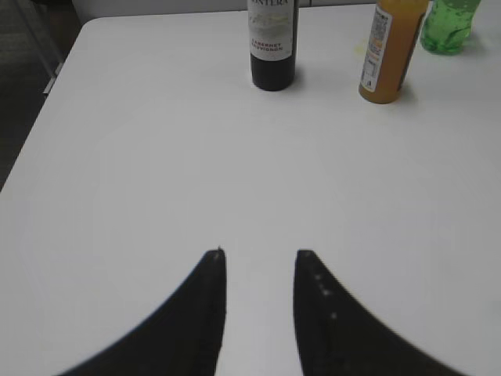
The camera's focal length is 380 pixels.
Operator: to get to the juice bottle seen at (397, 17), which way does the gripper go and how far on each axis
Robot: Right: 0.148 metres, up: 0.086 metres, forward: 0.340 metres
Operator: to get to the dark wine bottle seen at (272, 17), which way does the gripper go and how far on each axis
Robot: Right: 0.017 metres, up: 0.088 metres, forward: 0.368 metres
